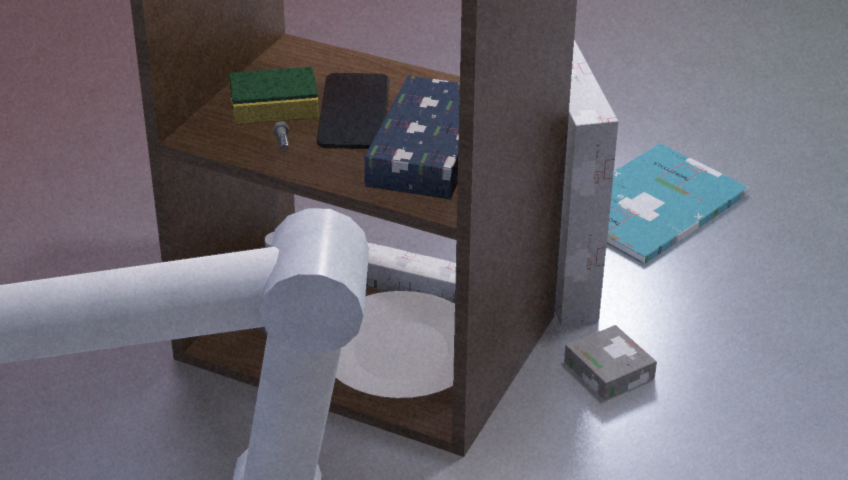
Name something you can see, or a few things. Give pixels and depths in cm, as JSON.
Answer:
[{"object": "phone", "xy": [352, 109], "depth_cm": 173.1}, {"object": "plate", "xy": [401, 346], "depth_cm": 187.1}]

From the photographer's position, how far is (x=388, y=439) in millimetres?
1768

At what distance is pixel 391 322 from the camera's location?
1908 millimetres

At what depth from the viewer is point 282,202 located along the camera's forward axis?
200.8 cm

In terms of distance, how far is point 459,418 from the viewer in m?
1.714

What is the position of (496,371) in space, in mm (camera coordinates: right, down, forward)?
(84, 152, 1775)

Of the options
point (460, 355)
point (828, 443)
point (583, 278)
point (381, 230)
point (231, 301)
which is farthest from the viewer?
point (381, 230)

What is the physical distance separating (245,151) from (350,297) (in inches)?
18.41

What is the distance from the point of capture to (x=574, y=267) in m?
1.881

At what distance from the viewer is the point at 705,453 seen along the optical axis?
5.749 feet

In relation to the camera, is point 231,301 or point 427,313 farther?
point 427,313

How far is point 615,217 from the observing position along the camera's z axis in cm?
210.4

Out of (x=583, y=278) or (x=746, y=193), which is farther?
(x=746, y=193)

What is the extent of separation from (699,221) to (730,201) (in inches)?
2.81

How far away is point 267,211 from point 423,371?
31.3 cm

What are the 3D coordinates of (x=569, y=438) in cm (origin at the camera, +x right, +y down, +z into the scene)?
(16.8, 23.0, 177.1)

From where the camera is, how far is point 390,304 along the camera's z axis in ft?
6.315

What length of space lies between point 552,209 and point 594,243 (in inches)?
3.38
